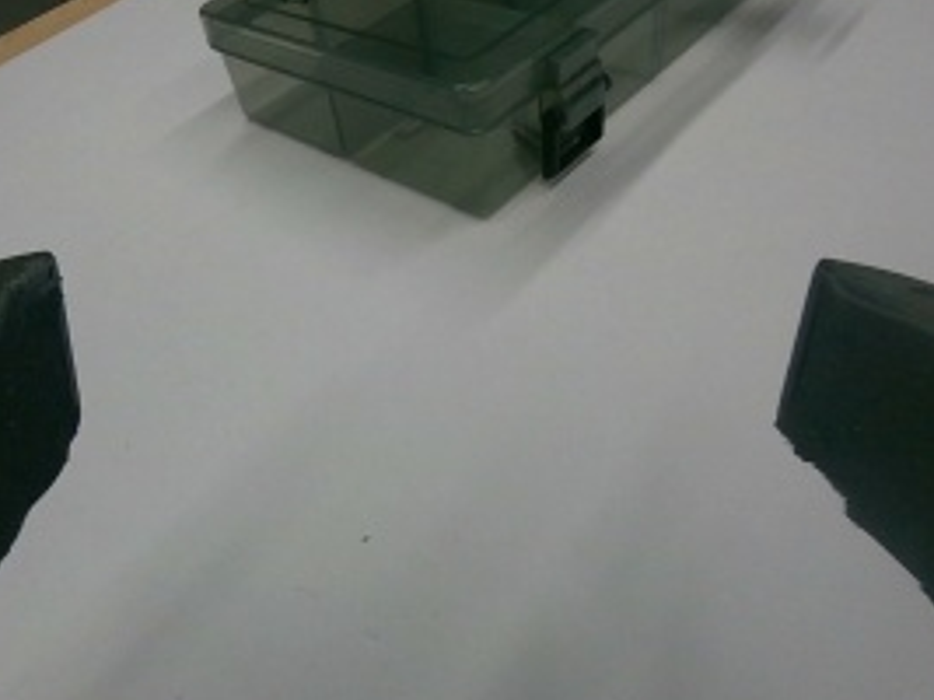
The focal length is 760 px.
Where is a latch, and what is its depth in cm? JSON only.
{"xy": [578, 82], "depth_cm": 22.4}
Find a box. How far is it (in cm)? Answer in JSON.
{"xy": [414, 57], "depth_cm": 22.6}
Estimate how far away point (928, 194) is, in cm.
21.2
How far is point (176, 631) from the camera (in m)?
0.16
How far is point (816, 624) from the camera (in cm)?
13.9
